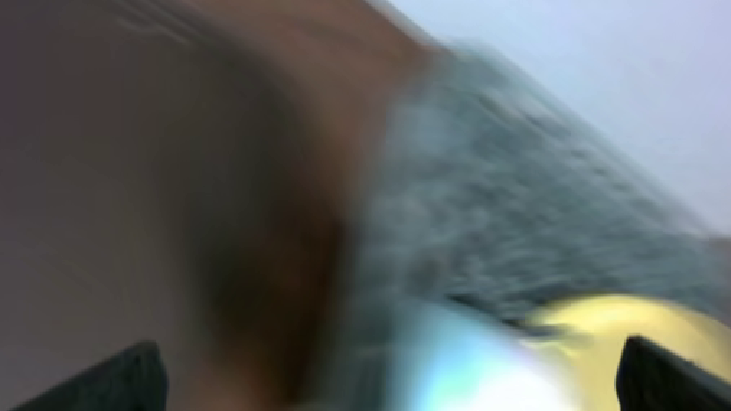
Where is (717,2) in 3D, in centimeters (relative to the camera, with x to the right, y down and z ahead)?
(32.8, -19.0, 42.2)

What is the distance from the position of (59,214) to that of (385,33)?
0.359m

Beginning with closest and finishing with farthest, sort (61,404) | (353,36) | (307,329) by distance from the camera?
1. (61,404)
2. (307,329)
3. (353,36)

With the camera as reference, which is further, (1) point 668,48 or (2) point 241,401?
(1) point 668,48

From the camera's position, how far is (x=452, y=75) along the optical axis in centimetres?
40.6

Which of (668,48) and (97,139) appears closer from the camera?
(97,139)

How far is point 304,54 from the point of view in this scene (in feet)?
1.436

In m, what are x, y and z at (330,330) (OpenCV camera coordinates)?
(-0.026, 0.096, 0.358)

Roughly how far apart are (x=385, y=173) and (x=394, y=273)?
0.110 m

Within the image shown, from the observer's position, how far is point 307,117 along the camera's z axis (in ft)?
1.352

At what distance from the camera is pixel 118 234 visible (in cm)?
30.2

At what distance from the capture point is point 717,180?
0.593m

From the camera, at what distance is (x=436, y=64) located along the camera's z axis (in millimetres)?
540

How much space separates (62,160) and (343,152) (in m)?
0.213

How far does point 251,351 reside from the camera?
321 millimetres

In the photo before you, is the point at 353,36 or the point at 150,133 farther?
the point at 353,36

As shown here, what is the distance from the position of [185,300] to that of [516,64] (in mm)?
426

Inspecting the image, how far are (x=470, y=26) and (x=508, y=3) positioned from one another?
0.152 feet

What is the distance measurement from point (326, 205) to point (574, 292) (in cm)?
27.9

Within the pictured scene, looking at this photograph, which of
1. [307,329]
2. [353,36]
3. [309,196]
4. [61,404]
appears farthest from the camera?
[353,36]

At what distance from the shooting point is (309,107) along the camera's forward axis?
16.46 inches

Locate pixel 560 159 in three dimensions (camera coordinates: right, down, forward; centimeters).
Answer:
(20.6, -4.9, 48.7)

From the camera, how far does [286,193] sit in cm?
37.5
